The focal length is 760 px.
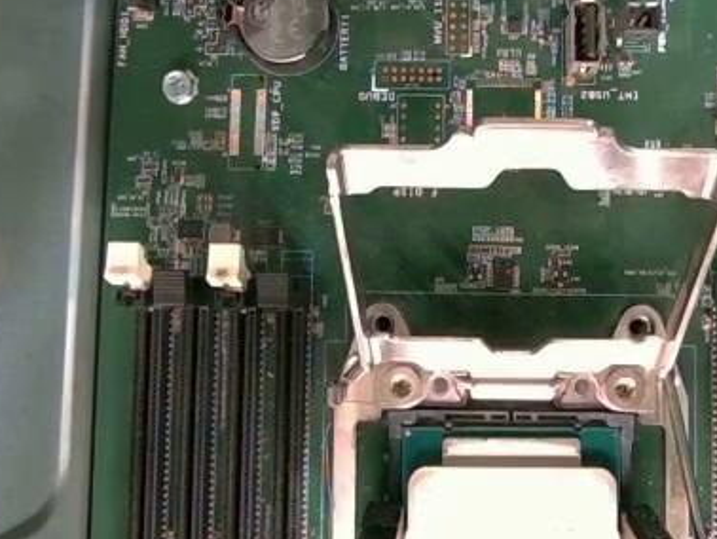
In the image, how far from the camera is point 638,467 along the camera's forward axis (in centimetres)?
15.6

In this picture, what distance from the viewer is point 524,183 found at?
16.2 centimetres

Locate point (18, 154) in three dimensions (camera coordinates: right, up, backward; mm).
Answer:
(-63, 22, -148)

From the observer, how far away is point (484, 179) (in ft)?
0.531

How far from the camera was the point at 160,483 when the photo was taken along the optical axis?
6.66 inches

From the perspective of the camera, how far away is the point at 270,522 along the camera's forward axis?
16.6 cm

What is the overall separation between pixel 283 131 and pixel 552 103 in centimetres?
6.0

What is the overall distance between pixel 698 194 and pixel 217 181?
0.106m

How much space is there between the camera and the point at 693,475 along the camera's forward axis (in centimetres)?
15.2

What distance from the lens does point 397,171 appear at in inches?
6.33

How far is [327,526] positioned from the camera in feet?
0.542

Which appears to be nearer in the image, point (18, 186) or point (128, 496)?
point (18, 186)

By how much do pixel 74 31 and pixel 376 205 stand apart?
0.244 feet

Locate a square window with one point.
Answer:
(666, 173)

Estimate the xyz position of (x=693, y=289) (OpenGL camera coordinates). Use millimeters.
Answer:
(72, -4, -154)

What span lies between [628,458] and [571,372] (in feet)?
0.071
